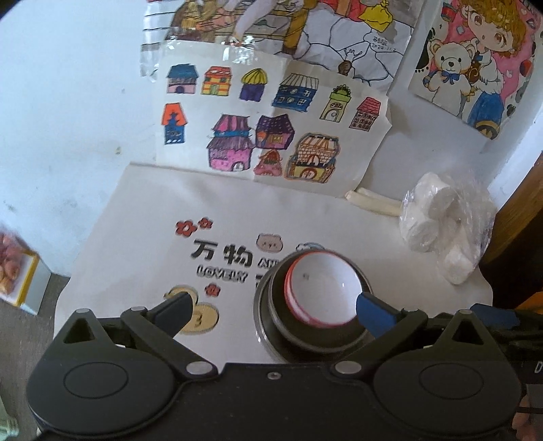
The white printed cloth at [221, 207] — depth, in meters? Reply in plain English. The white printed cloth at [221, 207] appears at a camera distance of 0.406 meters.
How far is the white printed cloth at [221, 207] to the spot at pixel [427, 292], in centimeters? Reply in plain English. In the real scene, the white printed cloth at [221, 207] and the spot at pixel [427, 292] are separated by 38.7 centimeters, point to point.
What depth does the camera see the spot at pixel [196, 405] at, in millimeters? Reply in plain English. In this image, the depth of the spot at pixel [196, 405] is roughly 45 millimeters.
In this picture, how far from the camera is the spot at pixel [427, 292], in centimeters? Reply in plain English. From the lens, the spot at pixel [427, 292] is about 38.1 centimeters away.
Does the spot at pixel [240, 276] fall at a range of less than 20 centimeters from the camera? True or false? False.
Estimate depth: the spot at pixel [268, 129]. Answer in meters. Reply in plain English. The spot at pixel [268, 129] sits 0.381 meters from the camera.
